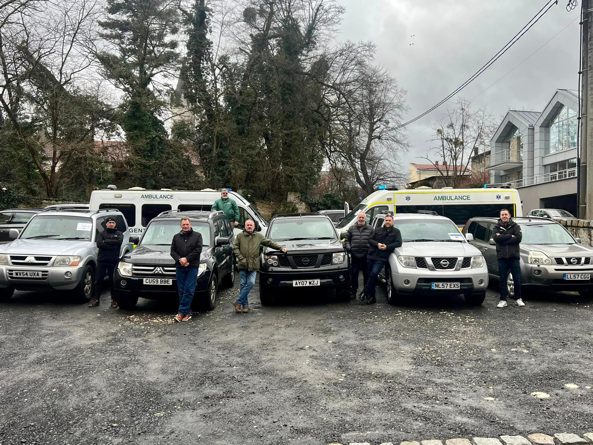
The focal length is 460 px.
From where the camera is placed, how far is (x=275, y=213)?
2758 cm

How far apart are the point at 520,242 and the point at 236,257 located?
544 centimetres

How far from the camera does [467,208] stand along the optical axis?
49.2 feet

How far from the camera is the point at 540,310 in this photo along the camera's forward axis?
841cm

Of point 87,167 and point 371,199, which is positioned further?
point 87,167

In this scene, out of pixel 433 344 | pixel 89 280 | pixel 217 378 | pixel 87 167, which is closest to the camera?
pixel 217 378

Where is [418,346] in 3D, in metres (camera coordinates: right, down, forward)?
(1.67, 1.69, 6.30)

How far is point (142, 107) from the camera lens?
24.5m

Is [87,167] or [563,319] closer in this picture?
[563,319]

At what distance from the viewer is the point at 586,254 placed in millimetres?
8977

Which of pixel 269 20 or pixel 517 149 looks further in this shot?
pixel 517 149

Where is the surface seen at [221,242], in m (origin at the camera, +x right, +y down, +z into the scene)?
(-1.43, 0.39, 8.88)

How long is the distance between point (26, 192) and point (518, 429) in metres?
26.8

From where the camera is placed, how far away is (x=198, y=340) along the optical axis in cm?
675

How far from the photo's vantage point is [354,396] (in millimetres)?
4621

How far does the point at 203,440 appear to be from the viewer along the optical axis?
147 inches

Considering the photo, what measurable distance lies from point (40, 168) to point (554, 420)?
24.2 metres

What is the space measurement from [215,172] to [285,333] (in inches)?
827

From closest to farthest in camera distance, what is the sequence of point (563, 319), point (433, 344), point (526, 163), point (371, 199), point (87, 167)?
point (433, 344) < point (563, 319) < point (371, 199) < point (87, 167) < point (526, 163)

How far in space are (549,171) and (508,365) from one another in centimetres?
4174

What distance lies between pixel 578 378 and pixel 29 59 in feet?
77.6

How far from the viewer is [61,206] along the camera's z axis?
15359mm

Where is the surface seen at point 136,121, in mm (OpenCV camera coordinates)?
(-8595, -5445, 24797)
